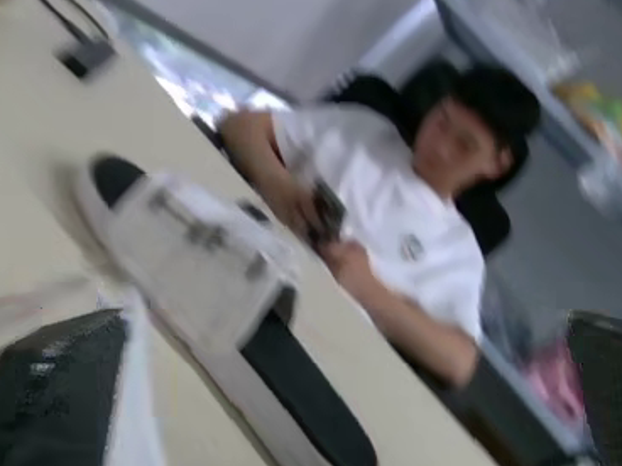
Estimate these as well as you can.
the point at (88, 196)/the point at (325, 142) closer to camera: point at (88, 196)
Distance (the point at (151, 260), the point at (186, 368)) (millimetres): 63
camera depth of the point at (27, 227) (millimetres): 335
3D distance between the white shirt at pixel (394, 215) and the point at (88, 196) (millimetres): 905
Distance (the point at (27, 227), the point at (406, 301)) (millimetres): 898
3D distance between the point at (325, 142) and the point at (318, 373) (millimetres): 869
distance camera to the white shirt at pixel (394, 215) (millimetres): 1243
